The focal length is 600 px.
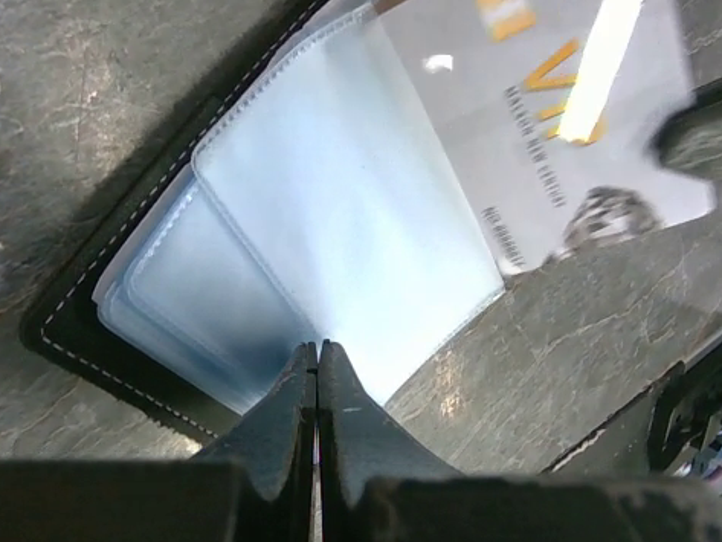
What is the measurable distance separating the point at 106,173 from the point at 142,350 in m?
0.036

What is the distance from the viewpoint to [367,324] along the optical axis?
0.156m

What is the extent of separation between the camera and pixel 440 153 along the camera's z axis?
0.146m

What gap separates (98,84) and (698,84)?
235mm

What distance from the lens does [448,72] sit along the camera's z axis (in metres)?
0.133

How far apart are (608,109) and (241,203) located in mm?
82

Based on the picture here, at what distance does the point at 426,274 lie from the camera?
15.9 cm

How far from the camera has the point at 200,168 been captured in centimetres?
11.5

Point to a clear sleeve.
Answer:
[331, 205]

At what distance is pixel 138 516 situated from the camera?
0.101 ft

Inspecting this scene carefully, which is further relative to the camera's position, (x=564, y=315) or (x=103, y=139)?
(x=564, y=315)

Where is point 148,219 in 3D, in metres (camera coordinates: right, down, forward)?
(-0.041, -0.010, 0.114)

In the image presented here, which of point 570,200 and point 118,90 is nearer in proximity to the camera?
point 118,90

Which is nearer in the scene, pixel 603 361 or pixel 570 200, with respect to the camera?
pixel 570 200

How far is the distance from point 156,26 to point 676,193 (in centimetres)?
12.1

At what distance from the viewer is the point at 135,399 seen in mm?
126

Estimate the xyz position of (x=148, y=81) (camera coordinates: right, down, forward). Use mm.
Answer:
(-40, -36, 111)

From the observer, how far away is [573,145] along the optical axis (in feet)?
0.457
